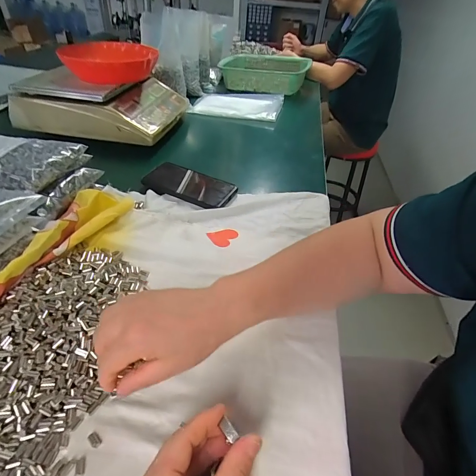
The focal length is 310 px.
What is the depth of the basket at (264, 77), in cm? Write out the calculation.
Edges: (218, 66), (307, 73)
Physical span across the view ~ 30.6 cm
Span in the image = sqrt((307 - 218)**2 + (73 - 66)**2) = 89 px
Depth = focal length * physical span / span in the image = 310 * 30.6 / 89 = 106.6 cm
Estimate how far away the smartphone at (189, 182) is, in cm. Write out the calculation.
Edges: (148, 173), (229, 200)
Physical span across the view ~ 15.3 cm
Span in the image = sqrt((229 - 148)**2 + (200 - 173)**2) = 85 px
Depth = focal length * physical span / span in the image = 310 * 15.3 / 85 = 55.8 cm
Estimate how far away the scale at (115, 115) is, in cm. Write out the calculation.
Edges: (7, 95), (182, 116)
Physical span across the view ~ 41.1 cm
Span in the image = sqrt((182 - 7)**2 + (116 - 95)**2) = 176 px
Depth = focal length * physical span / span in the image = 310 * 41.1 / 176 = 72.4 cm
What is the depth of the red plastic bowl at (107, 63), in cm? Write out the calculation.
Edges: (57, 57), (158, 57)
Physical span across the view ~ 23.6 cm
Span in the image = 158 - 57 = 101 px
Depth = focal length * physical span / span in the image = 310 * 23.6 / 101 = 72.4 cm
